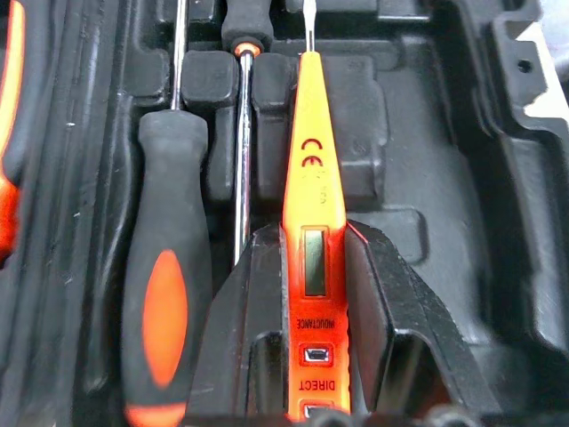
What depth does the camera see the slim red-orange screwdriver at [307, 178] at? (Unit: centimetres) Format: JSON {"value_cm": 9.4}
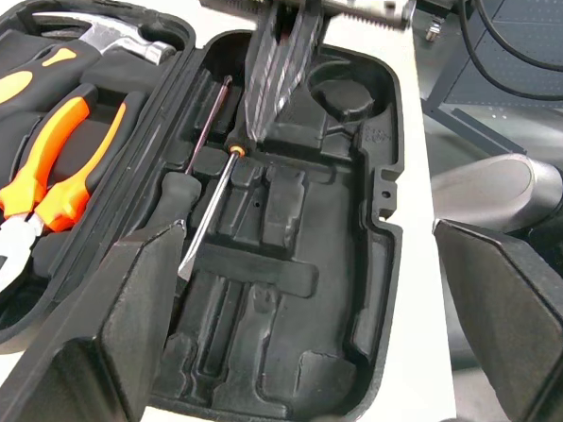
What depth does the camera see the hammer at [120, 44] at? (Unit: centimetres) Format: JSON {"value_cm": 26.4}
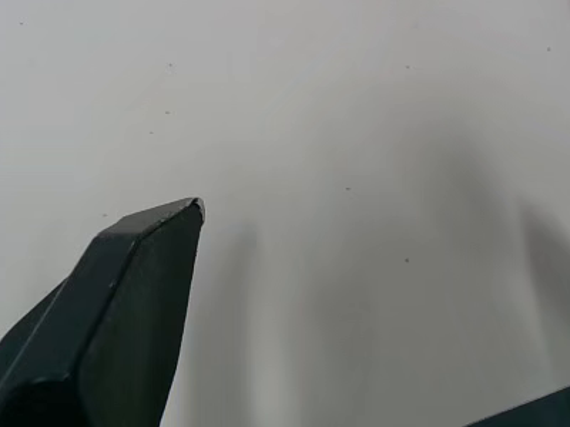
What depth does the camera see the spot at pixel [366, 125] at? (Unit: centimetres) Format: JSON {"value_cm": 15.5}
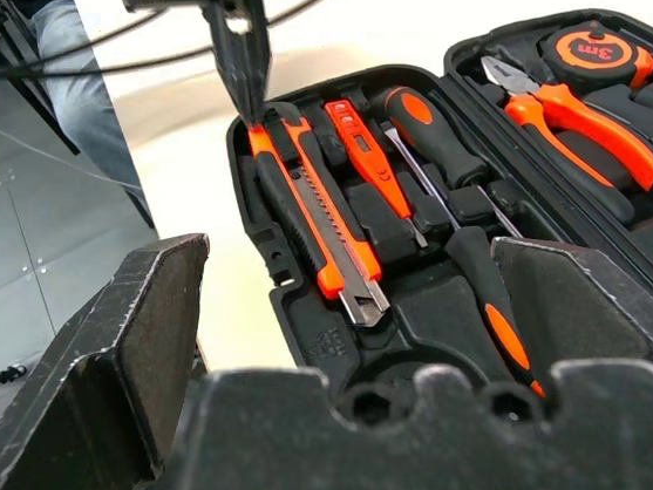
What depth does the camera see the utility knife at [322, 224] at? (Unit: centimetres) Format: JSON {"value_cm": 23.1}
